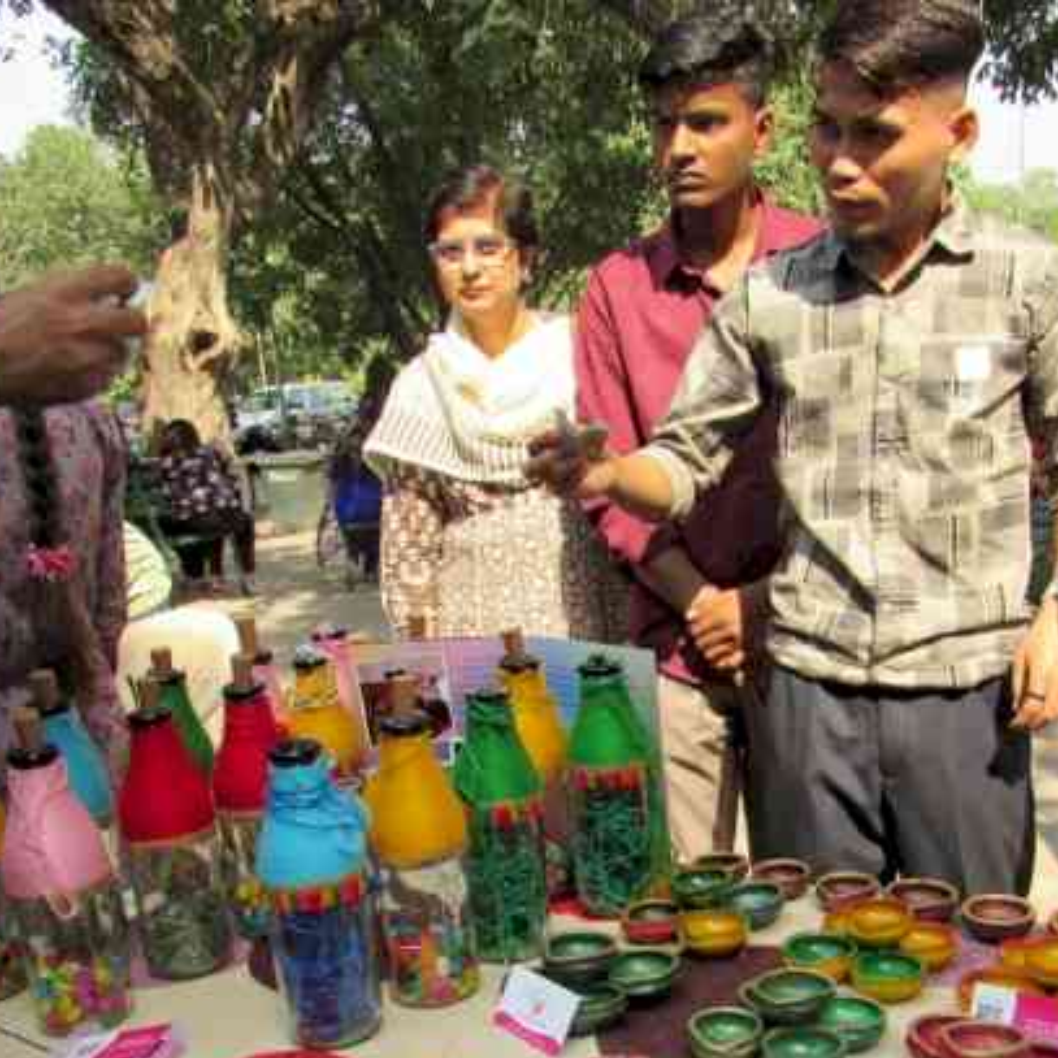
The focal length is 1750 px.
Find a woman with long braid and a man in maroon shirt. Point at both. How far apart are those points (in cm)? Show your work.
Woman with long braid: pixel (37, 536), depth ≈ 186.9 cm
Man in maroon shirt: pixel (645, 380), depth ≈ 207.4 cm
Offset across the image ≈ 68.3 cm
Depth offset = 207.4 − 186.9 = 20.5 cm
Total distance = √(offset across the image² + depth offset²) = √(68.3² + 20.5²) = 71.3 cm
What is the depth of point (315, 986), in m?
1.361
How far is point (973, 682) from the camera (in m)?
1.722
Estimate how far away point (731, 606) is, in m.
1.946
